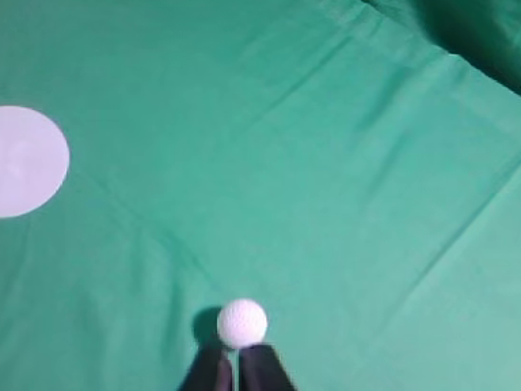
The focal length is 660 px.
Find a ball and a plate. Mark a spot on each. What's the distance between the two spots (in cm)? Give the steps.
Ball: pixel (242, 322), depth ≈ 53.0 cm
Plate: pixel (6, 159), depth ≈ 65.1 cm
Gap across the image ≈ 26.6 cm
Depth gap = 65.1 - 53.0 = 12.1 cm
Straight-line distance = sqrt(gap across the image^2 + depth gap^2) = sqrt(26.6^2 + 12.1^2) = 29.2 cm
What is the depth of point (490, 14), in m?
0.689
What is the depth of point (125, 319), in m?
0.572
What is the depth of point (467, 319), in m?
0.564
